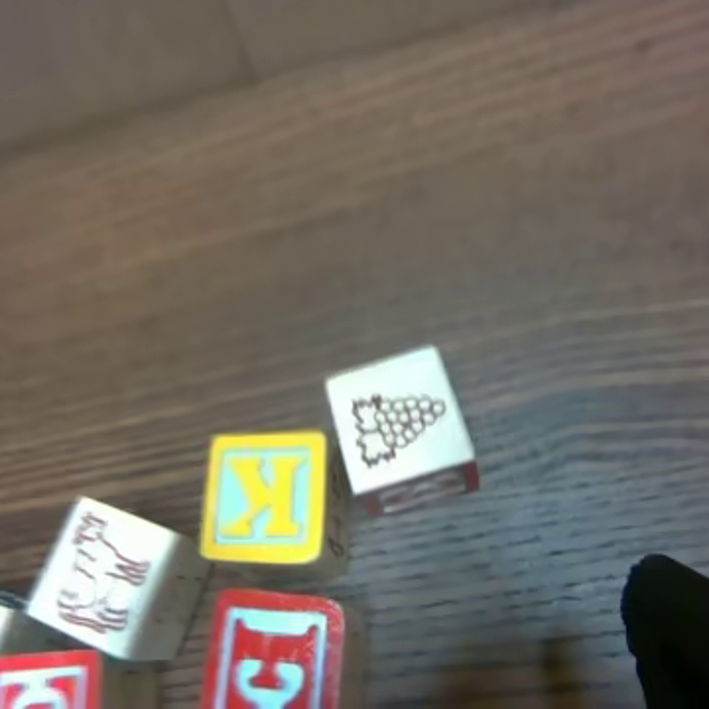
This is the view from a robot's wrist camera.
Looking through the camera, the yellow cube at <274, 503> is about 6 in away.
